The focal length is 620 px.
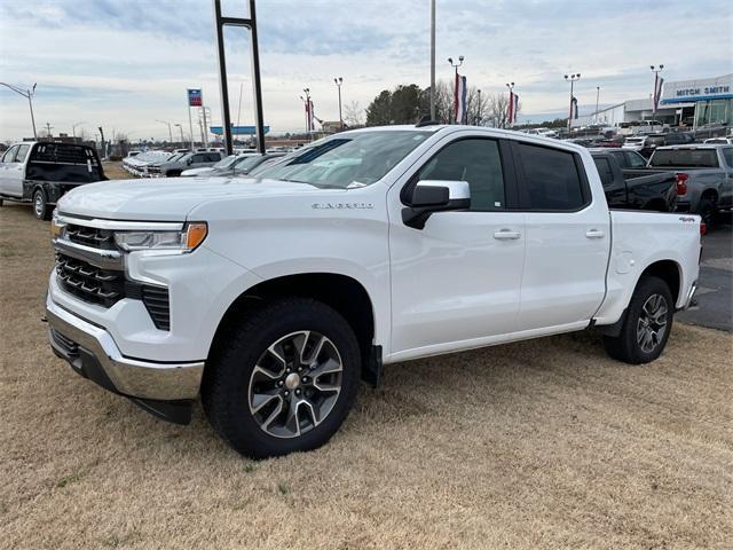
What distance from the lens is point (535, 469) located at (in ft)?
11.2

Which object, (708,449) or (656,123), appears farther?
(656,123)

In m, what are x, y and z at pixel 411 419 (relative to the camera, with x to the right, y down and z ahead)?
(0.29, 0.94, 4.00)

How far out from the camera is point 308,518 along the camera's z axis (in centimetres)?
290

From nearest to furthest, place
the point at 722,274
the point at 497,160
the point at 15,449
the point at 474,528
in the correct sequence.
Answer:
the point at 474,528 < the point at 15,449 < the point at 497,160 < the point at 722,274

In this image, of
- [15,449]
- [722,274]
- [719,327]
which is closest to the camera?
[15,449]

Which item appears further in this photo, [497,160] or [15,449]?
[497,160]

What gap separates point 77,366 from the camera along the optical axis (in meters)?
3.28

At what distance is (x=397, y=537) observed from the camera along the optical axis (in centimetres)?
277

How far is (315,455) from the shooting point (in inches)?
136

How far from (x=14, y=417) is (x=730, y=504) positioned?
4.10 m

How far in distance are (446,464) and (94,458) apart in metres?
1.92

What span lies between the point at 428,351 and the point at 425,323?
22 cm

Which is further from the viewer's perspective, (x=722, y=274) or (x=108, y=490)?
(x=722, y=274)

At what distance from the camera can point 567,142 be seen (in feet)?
15.6

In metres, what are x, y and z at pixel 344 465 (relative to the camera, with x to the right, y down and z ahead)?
(-0.12, 1.04, 3.38)

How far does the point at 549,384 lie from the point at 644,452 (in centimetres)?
113

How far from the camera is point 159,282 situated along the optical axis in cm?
290

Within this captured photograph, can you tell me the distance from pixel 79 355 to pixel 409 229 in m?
1.93

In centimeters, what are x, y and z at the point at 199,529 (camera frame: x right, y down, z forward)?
(-75, 115, 279)

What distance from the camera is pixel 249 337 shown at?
316 cm

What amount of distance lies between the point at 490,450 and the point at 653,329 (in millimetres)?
2517

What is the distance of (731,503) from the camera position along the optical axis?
10.4ft
